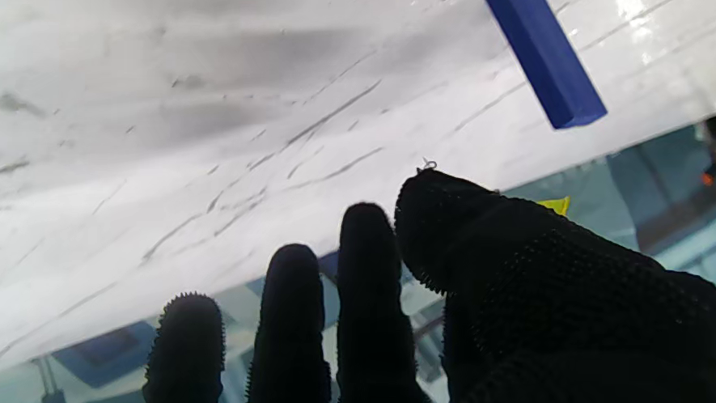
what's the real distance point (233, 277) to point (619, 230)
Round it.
27 inches
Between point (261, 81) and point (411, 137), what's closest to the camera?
point (261, 81)
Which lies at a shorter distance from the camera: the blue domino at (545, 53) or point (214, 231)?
the blue domino at (545, 53)
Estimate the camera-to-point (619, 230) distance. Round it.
29 inches
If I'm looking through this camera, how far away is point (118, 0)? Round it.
3 inches
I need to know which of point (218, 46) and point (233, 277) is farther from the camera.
point (233, 277)
